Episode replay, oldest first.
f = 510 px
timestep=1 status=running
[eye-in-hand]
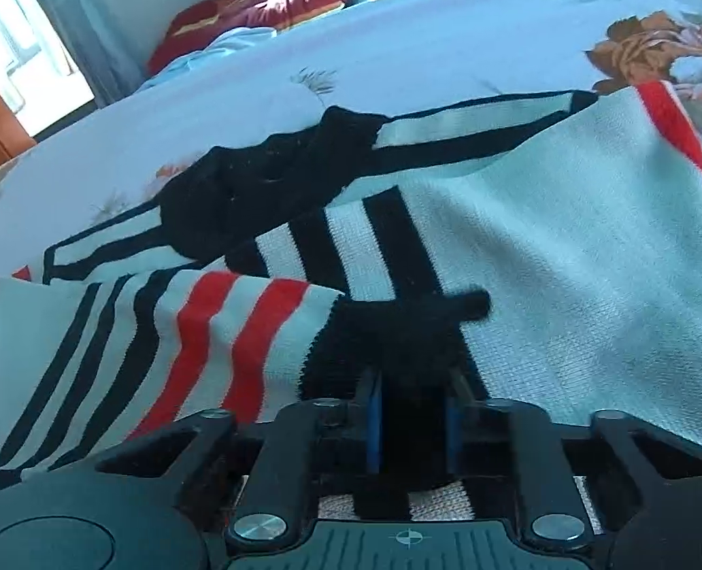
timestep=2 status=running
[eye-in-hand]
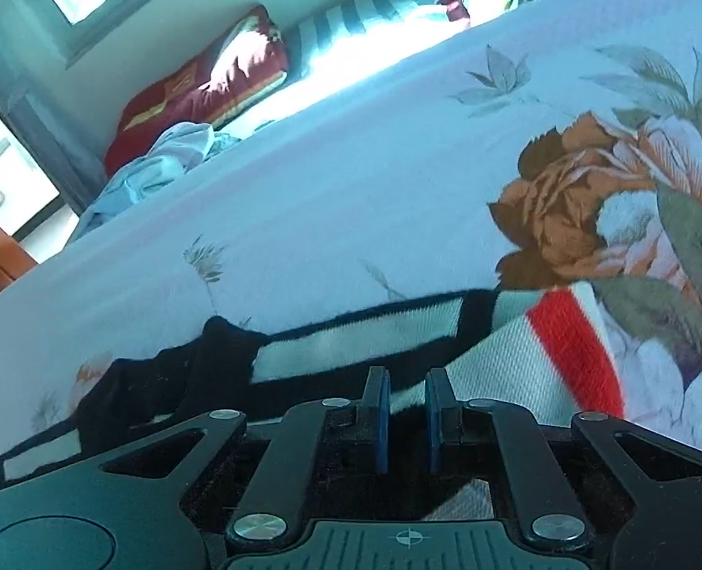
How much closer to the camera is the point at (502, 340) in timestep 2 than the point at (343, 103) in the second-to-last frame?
6.2 inches.
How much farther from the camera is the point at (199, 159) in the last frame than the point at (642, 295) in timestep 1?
28.9 inches.
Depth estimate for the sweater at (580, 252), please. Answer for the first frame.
6.9 inches.
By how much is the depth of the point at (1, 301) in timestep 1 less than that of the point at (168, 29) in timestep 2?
48.5 inches.
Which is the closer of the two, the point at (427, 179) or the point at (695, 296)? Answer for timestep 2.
The point at (695, 296).
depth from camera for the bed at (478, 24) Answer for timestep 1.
13.3 inches.
